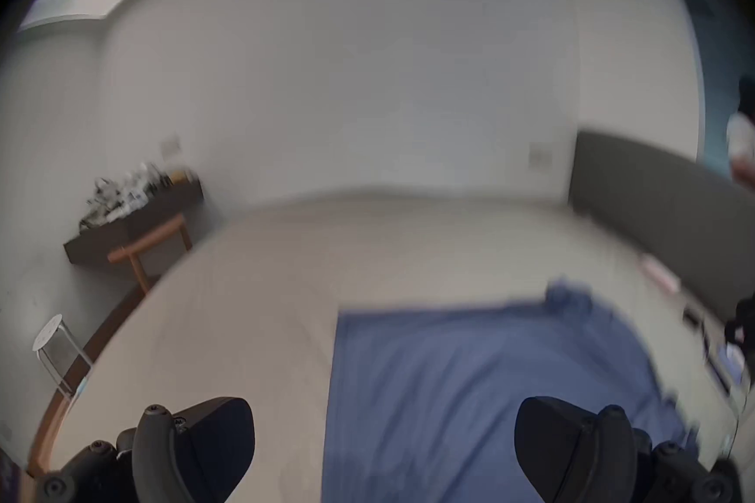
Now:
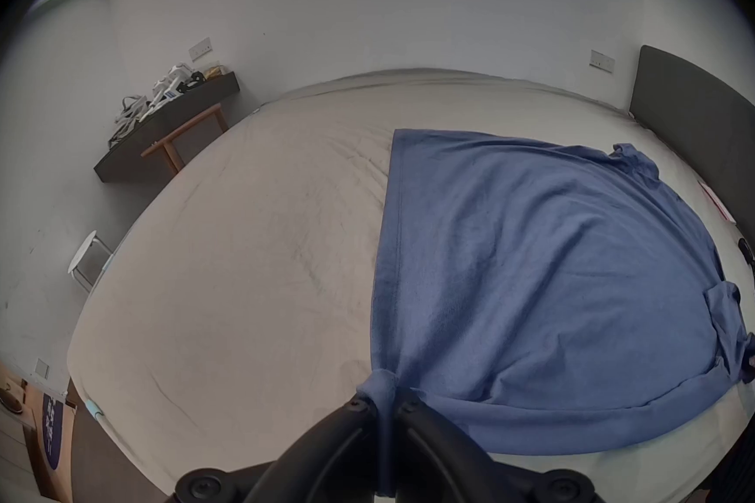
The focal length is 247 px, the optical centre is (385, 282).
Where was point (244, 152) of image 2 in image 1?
[204, 303]
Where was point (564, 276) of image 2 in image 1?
[470, 473]
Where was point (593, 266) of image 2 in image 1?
[499, 457]
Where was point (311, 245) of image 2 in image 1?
[271, 451]
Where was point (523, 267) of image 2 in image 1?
[436, 472]
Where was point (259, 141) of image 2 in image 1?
[217, 290]
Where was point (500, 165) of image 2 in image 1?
[430, 356]
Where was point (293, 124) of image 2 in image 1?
[249, 273]
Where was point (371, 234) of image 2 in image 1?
[318, 446]
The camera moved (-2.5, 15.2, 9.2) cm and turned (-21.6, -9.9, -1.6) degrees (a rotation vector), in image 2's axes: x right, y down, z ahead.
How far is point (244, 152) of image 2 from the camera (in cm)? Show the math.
Same point in image 1: (204, 303)
Lens distortion: too large to triangulate
Depth ≈ 49.9 cm
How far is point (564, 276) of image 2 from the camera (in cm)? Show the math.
Same point in image 1: (470, 473)
Lens distortion: too large to triangulate
Depth ≈ 20.3 cm
